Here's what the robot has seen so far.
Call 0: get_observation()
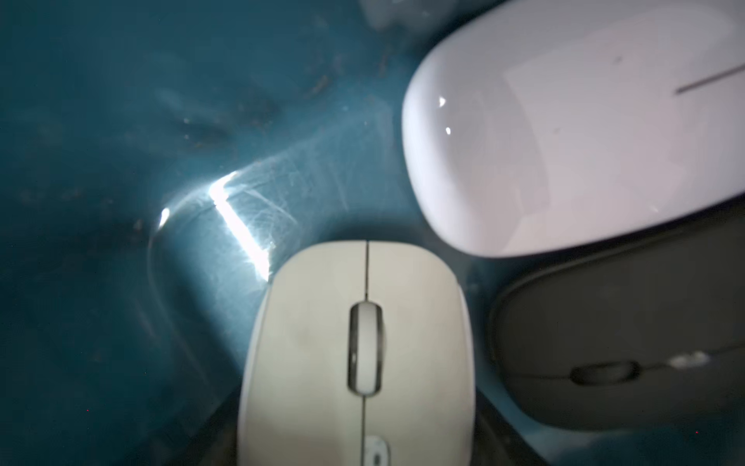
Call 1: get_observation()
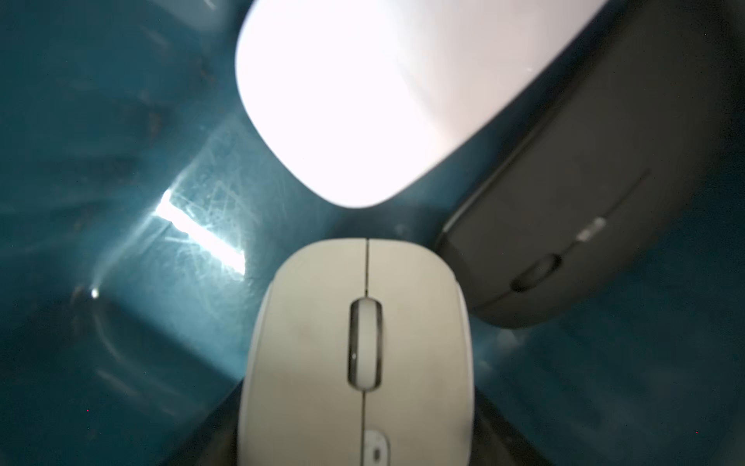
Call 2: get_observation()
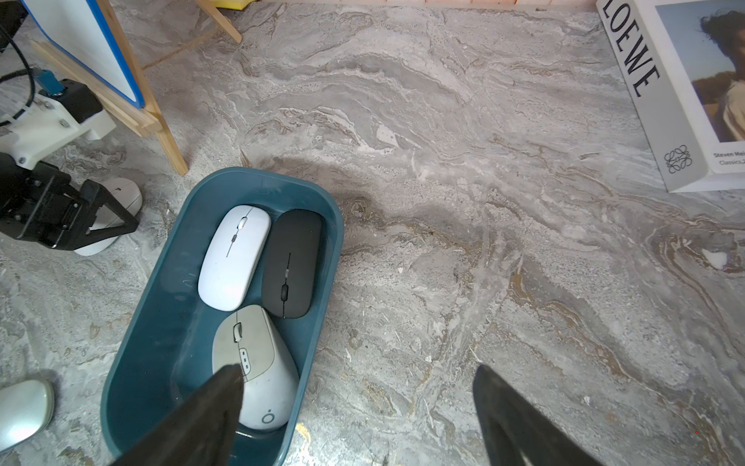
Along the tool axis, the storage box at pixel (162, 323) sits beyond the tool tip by 12.3 cm.
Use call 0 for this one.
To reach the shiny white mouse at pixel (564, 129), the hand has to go right.
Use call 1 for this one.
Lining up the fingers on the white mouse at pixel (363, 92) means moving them 0.0 cm right and 8.7 cm up.
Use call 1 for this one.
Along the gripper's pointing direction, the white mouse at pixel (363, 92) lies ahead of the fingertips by 1.1 cm.
